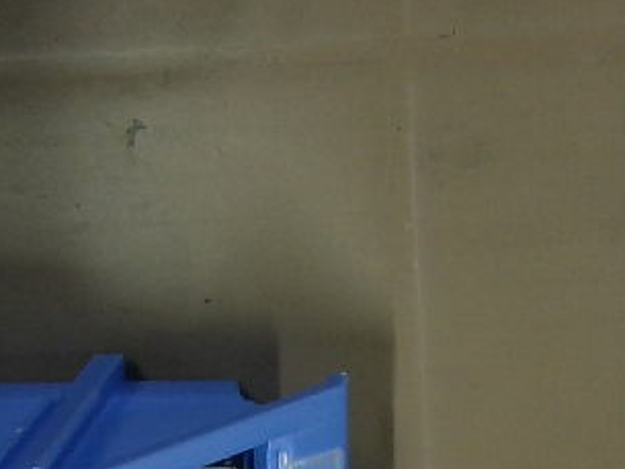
point <605, 277> distance from lens: 42.9 centimetres
sensor-to-point <466, 56> distance: 41.1 centimetres
estimated depth of point <318, 109>: 41.9 centimetres
depth of point <113, 101>: 42.3 centimetres
nearest pick (point <267, 437>, point <11, 240>): Point <267, 437>
